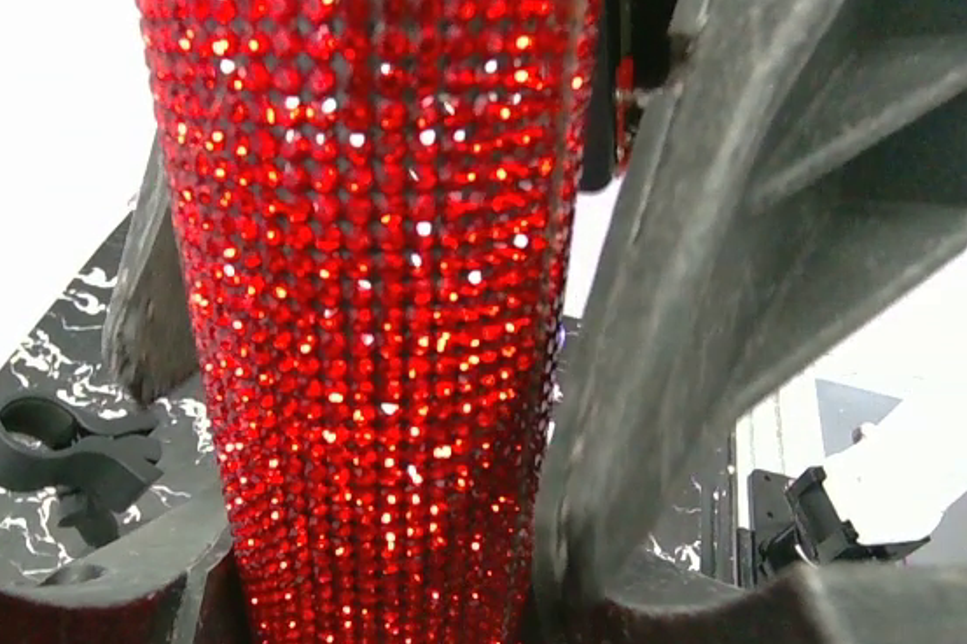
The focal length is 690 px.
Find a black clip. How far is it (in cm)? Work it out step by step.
Location: (81, 452)
Opposite edges: (61, 489), (75, 408)
Apparent size = √((75 - 61)² + (489 - 408)²) = 82 px
True size ≈ 4.8 cm
Distance = focal length · true size / apparent size = 690 · 4.8 / 82 = 40.4 cm
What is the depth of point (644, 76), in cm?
11.7
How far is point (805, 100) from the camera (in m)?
0.07
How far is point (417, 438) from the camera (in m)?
0.07
